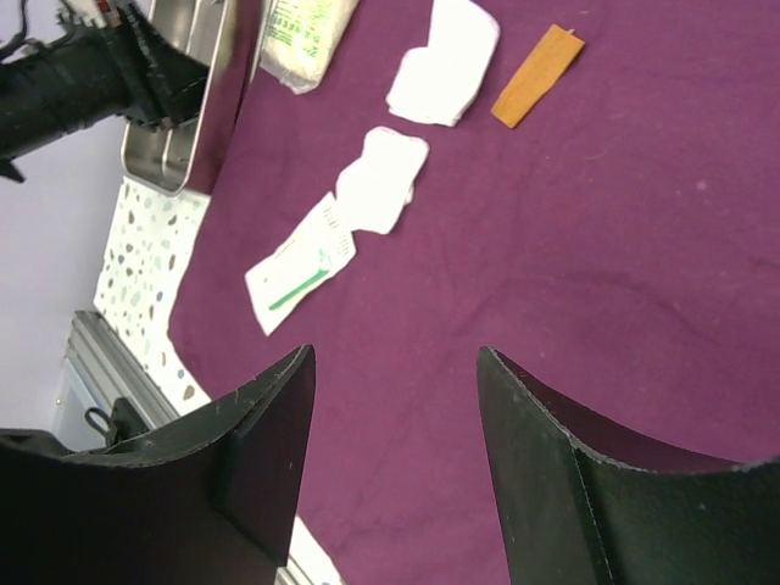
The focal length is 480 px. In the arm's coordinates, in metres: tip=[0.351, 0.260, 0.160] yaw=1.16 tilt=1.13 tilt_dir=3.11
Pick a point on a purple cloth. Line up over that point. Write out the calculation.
Purple cloth: at (594, 240)
Where the gripper would land: (559, 358)
Error right in the picture ~ 0.022 m
Error up in the picture ~ 0.062 m
Picture right, in the arm's axes = (cos(yaw), sin(yaw)) = (cos(1.16), sin(1.16)) = (0.399, 0.917)
Picture up, in the arm's axes = (-sin(yaw), cos(yaw)) = (-0.917, 0.399)
Move = error right * picture right + error up * picture up = 0.022 * (0.399, 0.917) + 0.062 * (-0.917, 0.399) = (-0.048, 0.045) m
Target = tip + move = (0.351, 0.260) + (-0.048, 0.045) = (0.303, 0.305) m
Length of the move = sqrt((-0.048)**2 + 0.045**2) = 0.066 m
Lined up before moving (within 0.02 m)? 0.066 >= 0.02, so no
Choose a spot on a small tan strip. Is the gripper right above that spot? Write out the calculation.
Small tan strip: at (558, 45)
Where the gripper would land: (559, 358)
Error right in the picture ~ 0.012 m
Error up in the picture ~ 0.173 m
Picture right, in the arm's axes = (cos(yaw), sin(yaw)) = (cos(1.16), sin(1.16)) = (0.399, 0.917)
Picture up, in the arm's axes = (-sin(yaw), cos(yaw)) = (-0.917, 0.399)
Move = error right * picture right + error up * picture up = 0.012 * (0.399, 0.917) + 0.173 * (-0.917, 0.399) = (-0.154, 0.080) m
Target = tip + move = (0.351, 0.260) + (-0.154, 0.080) = (0.197, 0.340) m
Length of the move = sqrt((-0.154)**2 + 0.080**2) = 0.174 m
Lined up (within 0.02 m)? 0.174 >= 0.02, so no
